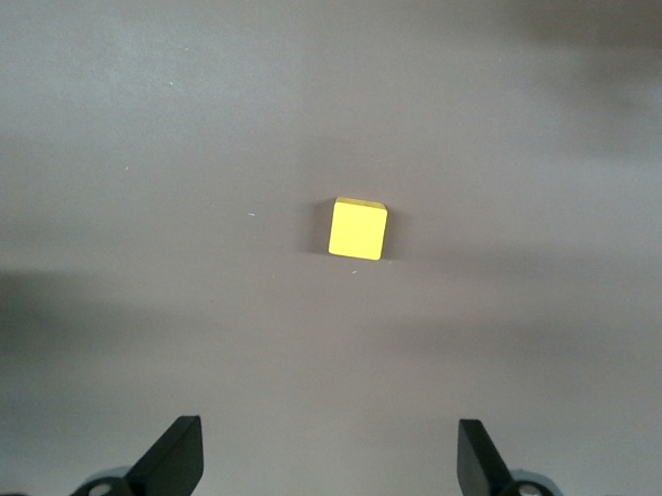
(1) Where does the block at (358, 228) sit relative to the end effector, in its frame, along all three axes?
Solution: Right by 0.4 inches; up by 2.8 inches; forward by 10.0 inches
